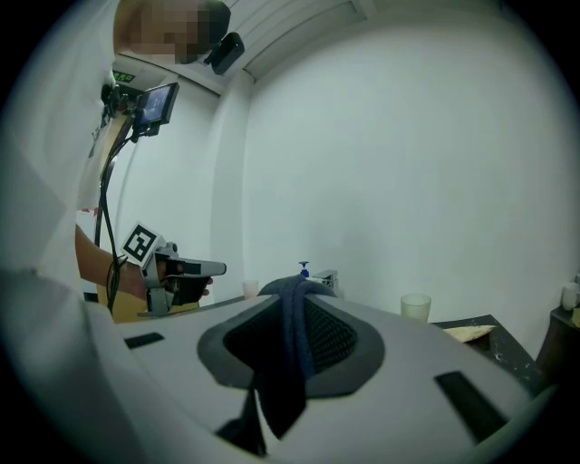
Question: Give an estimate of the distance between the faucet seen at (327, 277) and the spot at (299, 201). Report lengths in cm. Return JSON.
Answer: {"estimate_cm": 33.3}

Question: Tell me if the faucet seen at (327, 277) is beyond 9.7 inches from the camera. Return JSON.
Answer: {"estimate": true}

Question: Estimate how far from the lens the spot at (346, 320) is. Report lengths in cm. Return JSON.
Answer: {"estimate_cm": 6.2}

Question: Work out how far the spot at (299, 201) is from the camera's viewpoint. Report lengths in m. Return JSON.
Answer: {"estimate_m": 0.575}

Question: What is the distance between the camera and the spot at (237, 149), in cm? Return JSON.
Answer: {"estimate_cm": 84.0}

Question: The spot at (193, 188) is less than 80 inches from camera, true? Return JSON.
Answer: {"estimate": true}

